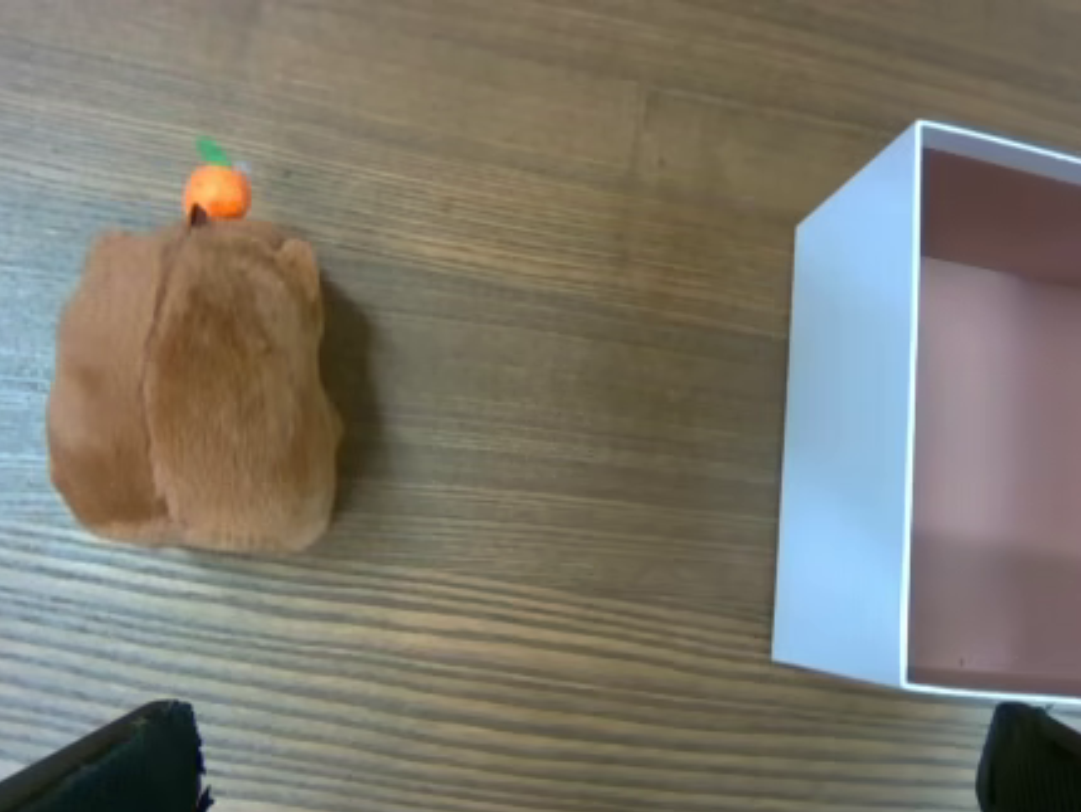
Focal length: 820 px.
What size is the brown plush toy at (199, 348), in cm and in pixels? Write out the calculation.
True size ≈ 10.1 cm
Edges: (185, 544), (210, 218)
Apparent size = √((210 - 185)² + (544 - 218)²) = 327 px
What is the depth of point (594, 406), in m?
0.333
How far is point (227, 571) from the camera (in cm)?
29.3
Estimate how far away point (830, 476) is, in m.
0.305
